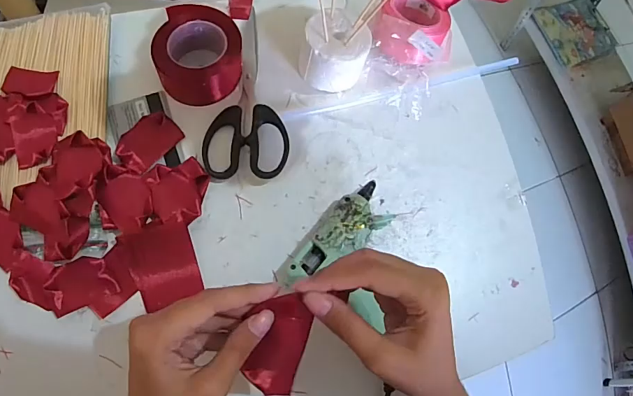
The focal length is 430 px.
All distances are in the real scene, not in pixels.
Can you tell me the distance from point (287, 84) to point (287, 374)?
0.814ft

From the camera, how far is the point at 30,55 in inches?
12.76

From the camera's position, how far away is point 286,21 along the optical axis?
403mm

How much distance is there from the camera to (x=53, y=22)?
0.34 m

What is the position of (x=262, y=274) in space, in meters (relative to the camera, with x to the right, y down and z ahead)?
(-0.040, 0.060, 0.332)

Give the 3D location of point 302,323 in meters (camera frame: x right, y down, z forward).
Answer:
(-0.006, 0.072, 0.240)

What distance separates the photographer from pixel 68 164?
29.3 centimetres

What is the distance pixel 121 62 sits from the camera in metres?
0.36

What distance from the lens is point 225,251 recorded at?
330 millimetres

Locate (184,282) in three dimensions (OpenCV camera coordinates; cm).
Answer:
(-9.6, 6.7, 31.3)

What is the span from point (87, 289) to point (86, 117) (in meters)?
0.15

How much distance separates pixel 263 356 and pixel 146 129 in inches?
8.36

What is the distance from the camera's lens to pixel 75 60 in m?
0.34

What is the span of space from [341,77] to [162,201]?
0.18m

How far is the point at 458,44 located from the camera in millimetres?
421

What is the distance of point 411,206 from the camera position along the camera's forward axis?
0.36 meters
